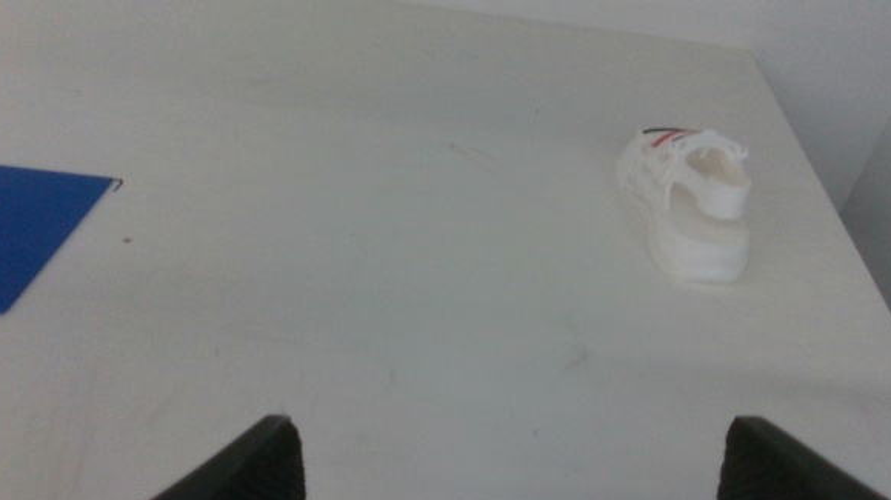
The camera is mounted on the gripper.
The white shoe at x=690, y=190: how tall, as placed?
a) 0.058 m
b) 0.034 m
a
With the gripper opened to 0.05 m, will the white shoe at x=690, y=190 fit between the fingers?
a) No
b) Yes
a
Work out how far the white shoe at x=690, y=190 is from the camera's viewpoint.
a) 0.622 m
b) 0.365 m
b
